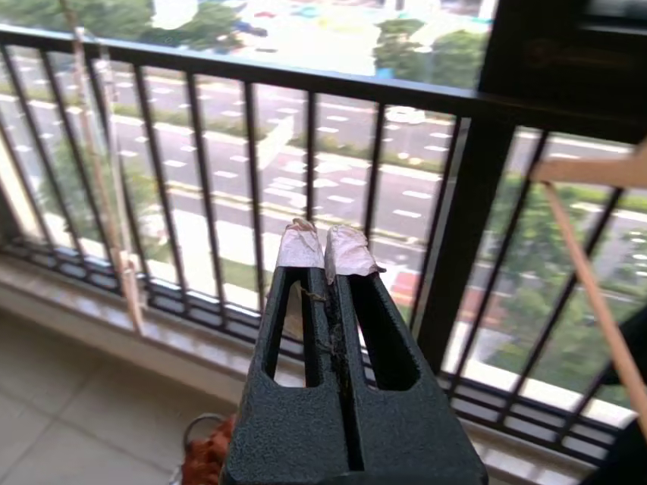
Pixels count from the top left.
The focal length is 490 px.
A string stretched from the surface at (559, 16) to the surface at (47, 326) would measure 175.5 centimeters.
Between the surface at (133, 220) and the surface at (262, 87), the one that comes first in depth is the surface at (262, 87).
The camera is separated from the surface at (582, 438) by 112.7 centimeters.
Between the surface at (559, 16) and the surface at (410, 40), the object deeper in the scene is the surface at (410, 40).
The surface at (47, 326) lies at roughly 168.2 centimeters from the camera.
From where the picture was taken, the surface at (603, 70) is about 66.0 centimeters away.
